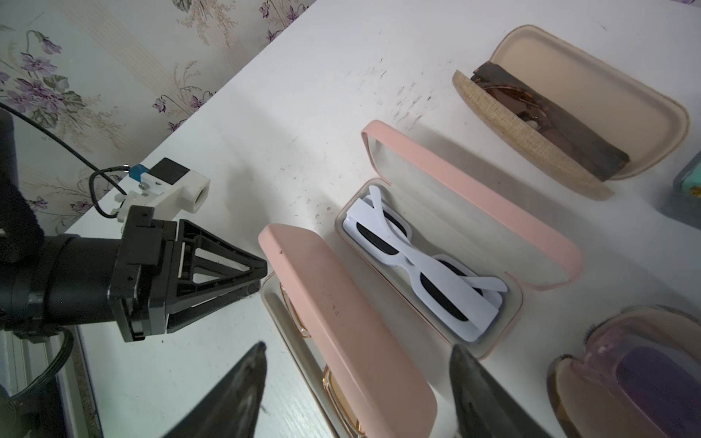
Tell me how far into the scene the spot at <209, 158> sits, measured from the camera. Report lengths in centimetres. I'd say 35.4 centimetres.
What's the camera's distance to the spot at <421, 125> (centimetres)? Estimated at 28.5 centimetres.
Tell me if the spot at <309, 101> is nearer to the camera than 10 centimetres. No
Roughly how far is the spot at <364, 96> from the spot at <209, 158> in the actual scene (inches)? About 9.2 inches, straight-line.
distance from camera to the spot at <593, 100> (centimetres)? About 20.7 centimetres.
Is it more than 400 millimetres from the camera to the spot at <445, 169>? No
